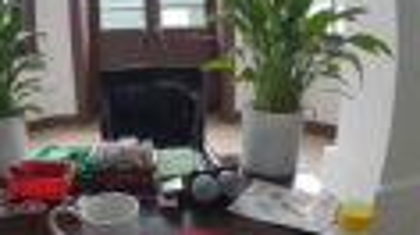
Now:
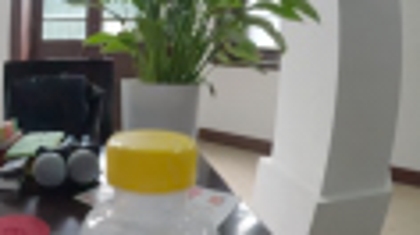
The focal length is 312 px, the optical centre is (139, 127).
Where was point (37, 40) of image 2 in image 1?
[97, 31]
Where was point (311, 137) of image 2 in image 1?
[372, 132]
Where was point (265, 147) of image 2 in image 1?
[326, 132]
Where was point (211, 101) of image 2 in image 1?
hidden
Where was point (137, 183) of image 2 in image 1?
[355, 231]
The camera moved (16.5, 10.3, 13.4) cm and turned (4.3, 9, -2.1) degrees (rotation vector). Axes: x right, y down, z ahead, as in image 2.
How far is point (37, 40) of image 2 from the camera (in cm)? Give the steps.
Match in image 1: (97, 31)
Lens distortion: too large to triangulate
Estimated depth ≈ 352.4 cm
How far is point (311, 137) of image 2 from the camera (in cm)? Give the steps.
Match in image 1: (372, 132)
Lens distortion: too large to triangulate
Estimated depth ≈ 108.7 cm
